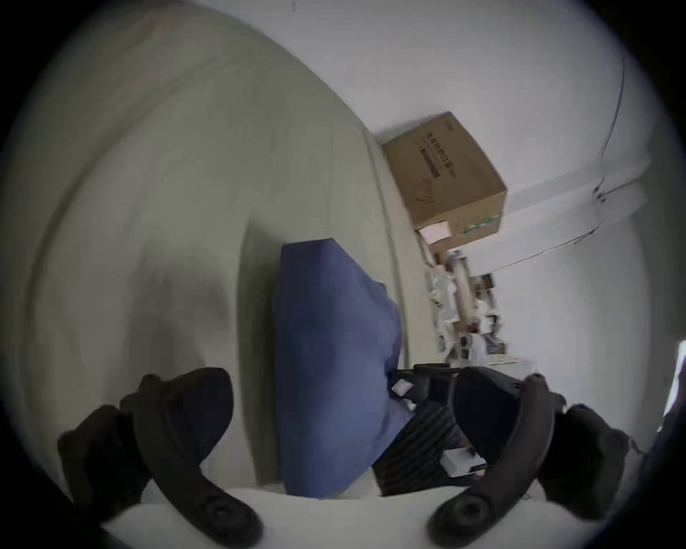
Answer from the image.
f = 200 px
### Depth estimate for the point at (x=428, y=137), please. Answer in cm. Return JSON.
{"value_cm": 89}

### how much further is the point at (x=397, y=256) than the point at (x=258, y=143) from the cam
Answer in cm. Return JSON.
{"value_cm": 29}

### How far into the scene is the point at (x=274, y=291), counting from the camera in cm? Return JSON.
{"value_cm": 15}

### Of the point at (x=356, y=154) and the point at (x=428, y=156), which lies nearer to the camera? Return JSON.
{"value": "point at (x=356, y=154)"}

